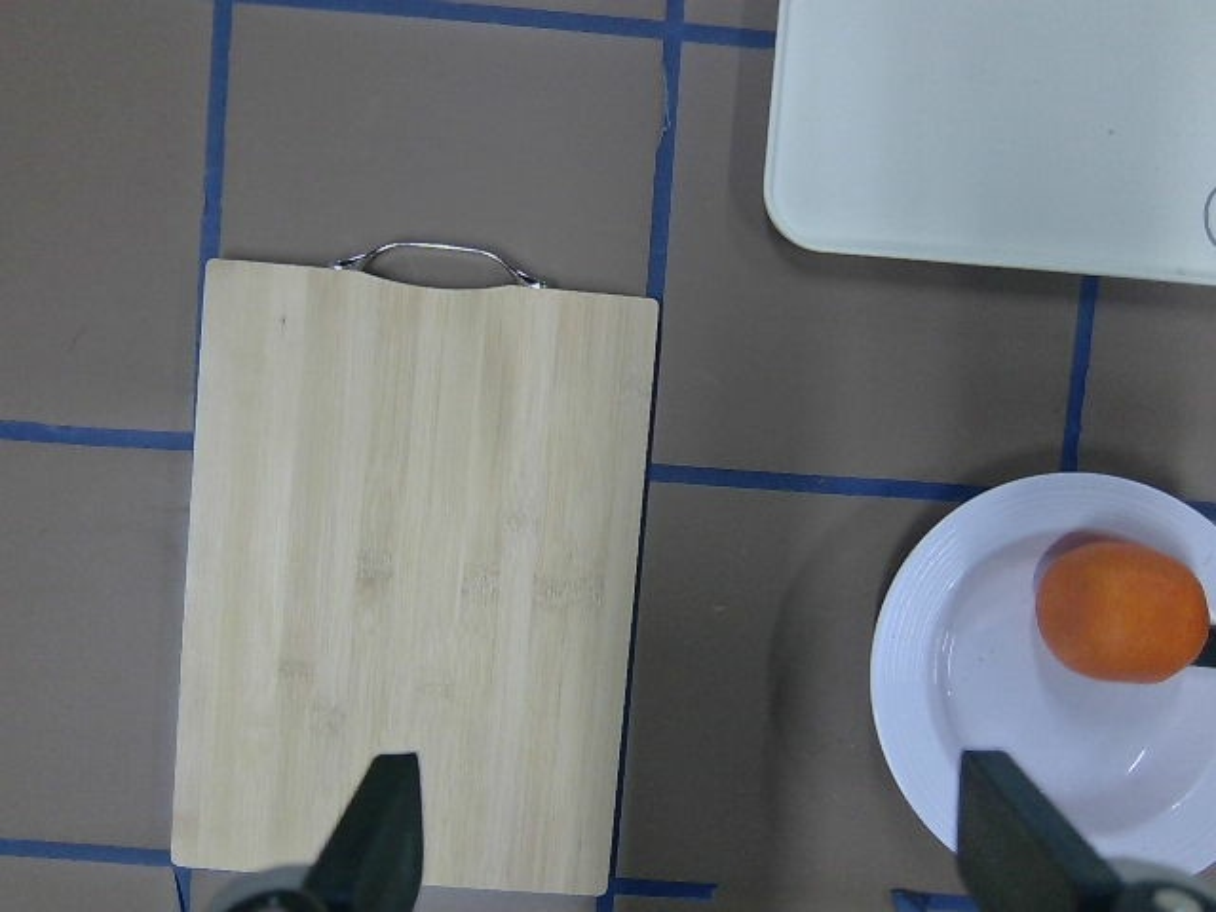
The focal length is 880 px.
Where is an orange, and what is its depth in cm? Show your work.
Location: (1121, 608)
Edge pixels: (1122, 542), (1122, 681)
Apparent size = 681 - 542 = 139 px
Physical size ≈ 7.1 cm
Depth = focal length * physical size / apparent size = 880 * 7.1 / 139 = 44.9 cm
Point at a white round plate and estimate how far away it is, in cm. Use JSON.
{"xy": [964, 675], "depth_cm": 49.4}
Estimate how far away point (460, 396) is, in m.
0.471
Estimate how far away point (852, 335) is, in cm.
48.8
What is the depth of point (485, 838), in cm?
48.3
